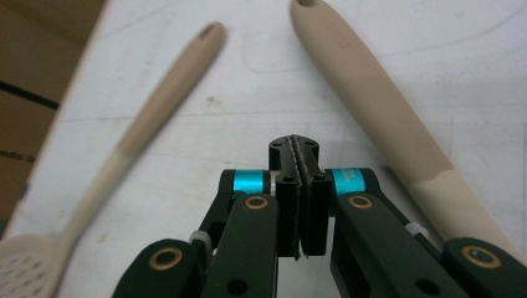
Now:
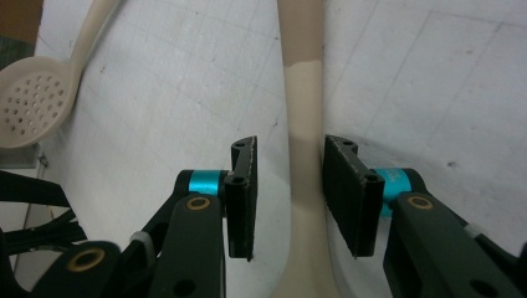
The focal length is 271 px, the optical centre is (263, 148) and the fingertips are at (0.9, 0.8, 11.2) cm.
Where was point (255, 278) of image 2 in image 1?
out of view
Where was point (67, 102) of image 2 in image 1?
[50, 286]
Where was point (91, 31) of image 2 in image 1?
[95, 198]
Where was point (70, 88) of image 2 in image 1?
[55, 267]
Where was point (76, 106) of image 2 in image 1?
[59, 290]
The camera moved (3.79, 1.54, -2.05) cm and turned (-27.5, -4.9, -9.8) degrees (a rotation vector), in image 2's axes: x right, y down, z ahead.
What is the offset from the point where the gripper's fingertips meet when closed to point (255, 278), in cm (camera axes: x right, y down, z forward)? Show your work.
In image 1: out of view, so can't triangulate
Depth by eye ≈ 13.0 cm
Right of the camera = (x − centre x) × depth / focal length = (255 − 263) × 13.0 / 271 = -0.4 cm
Down from the camera = (y − centre y) × depth / focal length = (278 − 148) × 13.0 / 271 = 6.2 cm
From the fingertips = (right, down, depth) − fingertips = (-0.4, 6.2, 13.0) − (0.9, 0.8, 11.2) = (-1.3, 5.4, 1.8) cm
Between the fingers? no
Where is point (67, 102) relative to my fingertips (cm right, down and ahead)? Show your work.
In image 1: (50, 286)
Lens distortion: small
Without the rotation = (50, 286) rotated by (27.5, 4.9, 9.8) degrees = (93, 112)
Disparity in x = 93 − 67 = 26 px
Pixels from centre = 93 − 263 = -170 px
Depth = (focal length × move right − pixels from centre × move ahead) / disparity = (271 × 3.79 − (-170) × (-2.05)) / 26 = (1027.09 − 348.5) / 26 = 678.59 / 26 = 26.1 cm
Right of the camera ≈ -19.0 cm
Down from the camera ≈ -4.6 cm
From the fingertips = (right, down, depth) − fingertips = (-19.0, -4.6, 26.1) − (0.9, 0.8, 11.2) = (-19.9, -5.4, 14.9) cm
Between the fingers? no
